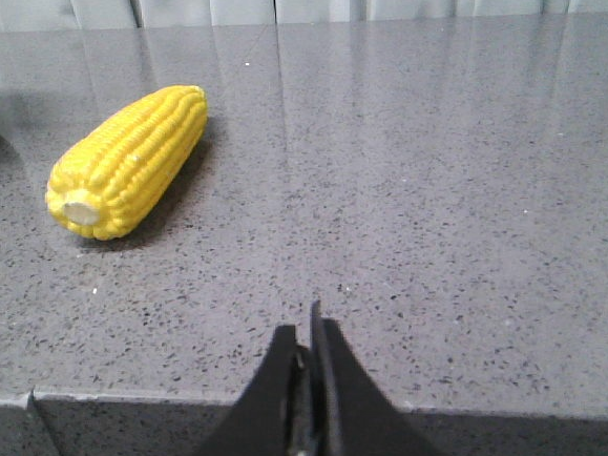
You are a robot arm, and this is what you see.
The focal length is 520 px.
Camera distance of the spot at (118, 256) in cm? -> 26.3
Judging by depth only, is the spot at (500, 387) nearer to the viewer than the spot at (484, 11)? (yes/no) -> yes
How much larger is the depth of the spot at (525, 14) than that of the spot at (135, 289) in cm? -> 45.8
Range to the spot at (498, 351) in cm? -> 19.9
Let me check the distance from the spot at (388, 197) to the spot at (135, 289). (Unit: cm) -> 14.8
